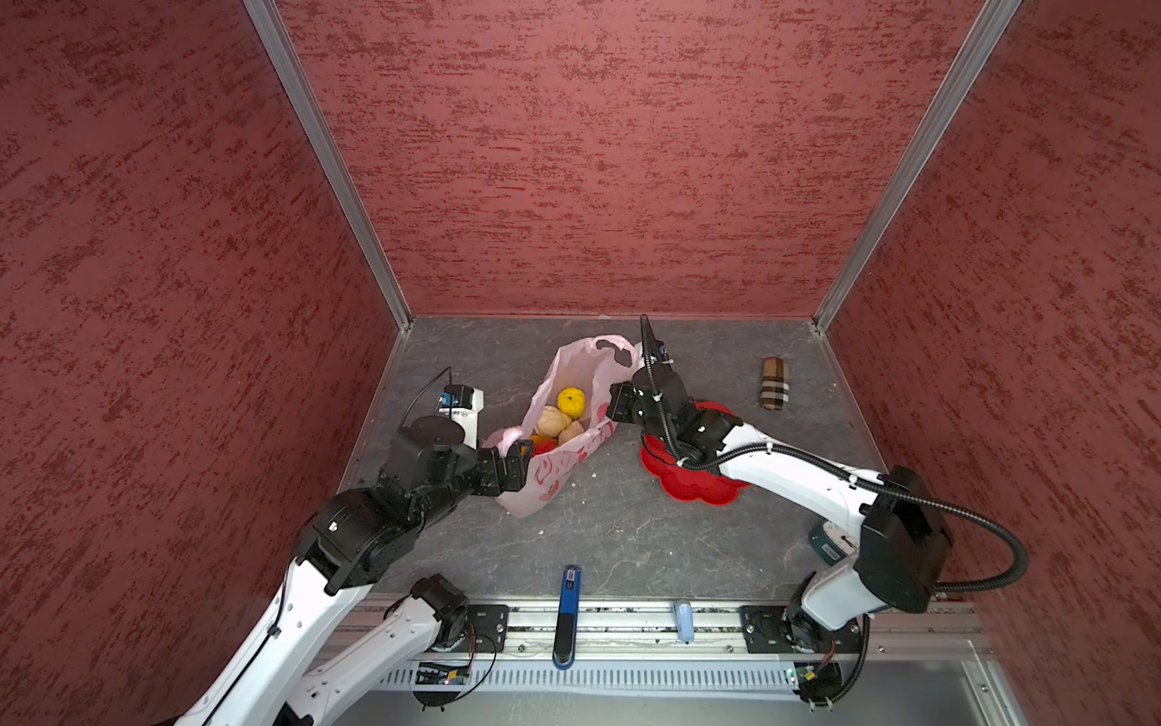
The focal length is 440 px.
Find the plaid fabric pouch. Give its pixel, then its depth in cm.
(776, 386), 104.6 cm
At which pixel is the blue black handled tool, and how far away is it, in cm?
(572, 574), 78.1 cm
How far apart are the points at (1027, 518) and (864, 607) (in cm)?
36.6
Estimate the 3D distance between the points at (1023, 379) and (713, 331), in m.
0.638
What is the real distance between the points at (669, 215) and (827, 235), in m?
0.402
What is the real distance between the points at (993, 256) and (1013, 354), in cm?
17.1
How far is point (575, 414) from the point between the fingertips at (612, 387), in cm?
19.1
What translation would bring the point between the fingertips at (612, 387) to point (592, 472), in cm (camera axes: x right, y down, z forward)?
-3.8, 19.0, 11.1
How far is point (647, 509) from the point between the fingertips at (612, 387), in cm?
27.2
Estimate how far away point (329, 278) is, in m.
0.930
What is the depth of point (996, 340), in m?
0.740
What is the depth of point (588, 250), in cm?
109.4
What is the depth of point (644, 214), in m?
1.015
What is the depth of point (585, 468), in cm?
94.8
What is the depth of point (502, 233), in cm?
105.7
